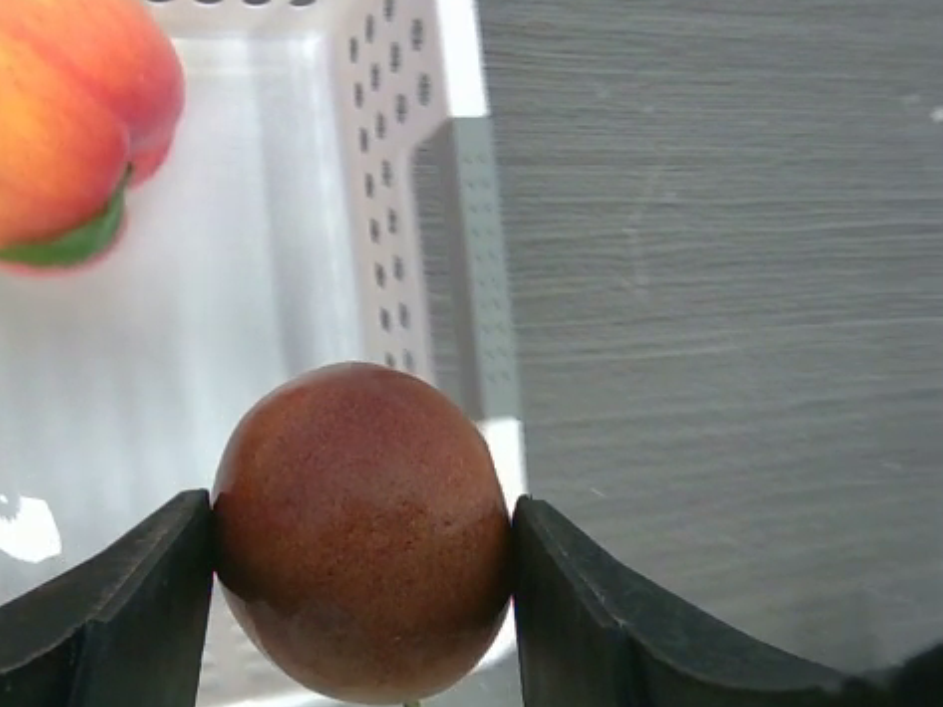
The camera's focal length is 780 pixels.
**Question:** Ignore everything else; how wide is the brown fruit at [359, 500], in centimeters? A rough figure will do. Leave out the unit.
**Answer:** 5

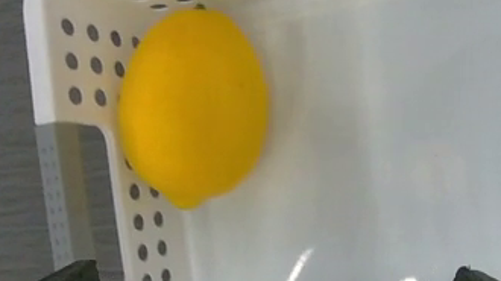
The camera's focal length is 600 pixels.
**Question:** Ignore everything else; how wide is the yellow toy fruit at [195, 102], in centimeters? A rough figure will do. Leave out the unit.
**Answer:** 7

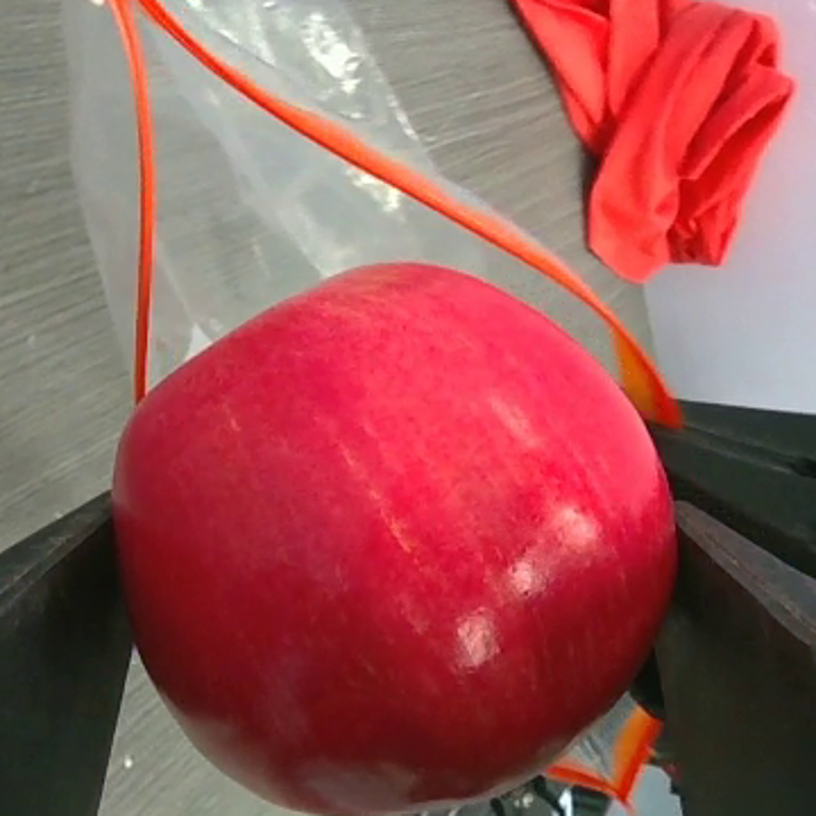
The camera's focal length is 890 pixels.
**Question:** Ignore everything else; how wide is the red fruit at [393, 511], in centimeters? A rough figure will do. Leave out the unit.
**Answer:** 7

